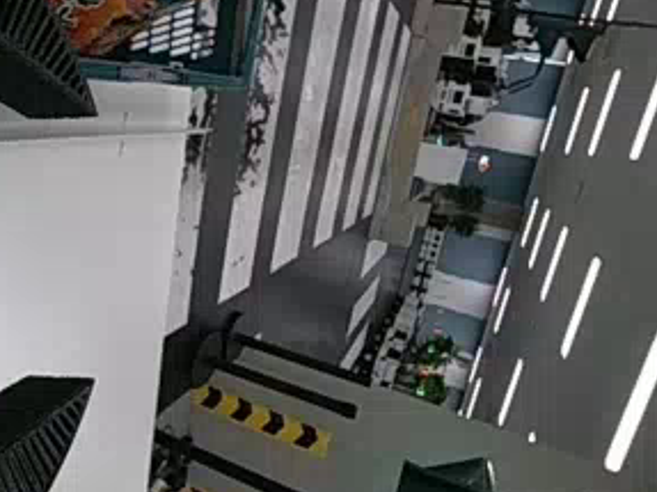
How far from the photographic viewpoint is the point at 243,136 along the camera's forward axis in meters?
2.532

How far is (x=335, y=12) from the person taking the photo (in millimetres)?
3362

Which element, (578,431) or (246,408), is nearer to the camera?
(246,408)

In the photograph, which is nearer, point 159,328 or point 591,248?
point 159,328

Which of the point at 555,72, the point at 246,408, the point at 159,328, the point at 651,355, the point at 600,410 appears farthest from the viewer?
the point at 555,72

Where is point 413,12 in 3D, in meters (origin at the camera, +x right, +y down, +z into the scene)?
(0.956, -2.689, 5.833)

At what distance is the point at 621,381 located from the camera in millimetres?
4422

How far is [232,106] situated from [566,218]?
7.516 metres

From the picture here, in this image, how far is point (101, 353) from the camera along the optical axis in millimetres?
626

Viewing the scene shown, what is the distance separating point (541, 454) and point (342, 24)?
9.961 feet

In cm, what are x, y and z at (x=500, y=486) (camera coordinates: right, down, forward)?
(85.1, 120.8, 258.1)

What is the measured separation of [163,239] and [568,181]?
944.1cm

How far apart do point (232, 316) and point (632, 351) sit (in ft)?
11.134

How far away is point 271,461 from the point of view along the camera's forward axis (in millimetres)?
2474

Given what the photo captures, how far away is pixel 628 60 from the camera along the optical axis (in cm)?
729.9

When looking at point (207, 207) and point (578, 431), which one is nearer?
point (207, 207)

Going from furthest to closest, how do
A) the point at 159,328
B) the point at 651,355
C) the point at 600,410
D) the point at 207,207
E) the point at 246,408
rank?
the point at 600,410, the point at 651,355, the point at 246,408, the point at 207,207, the point at 159,328

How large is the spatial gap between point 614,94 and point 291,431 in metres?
7.235

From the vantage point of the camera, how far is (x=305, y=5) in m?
2.840

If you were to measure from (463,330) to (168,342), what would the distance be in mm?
13426

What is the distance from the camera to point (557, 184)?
10106mm

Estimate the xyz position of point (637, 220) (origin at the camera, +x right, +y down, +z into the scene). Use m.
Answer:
(2.980, -0.245, 5.162)

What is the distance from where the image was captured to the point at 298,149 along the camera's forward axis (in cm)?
335.2
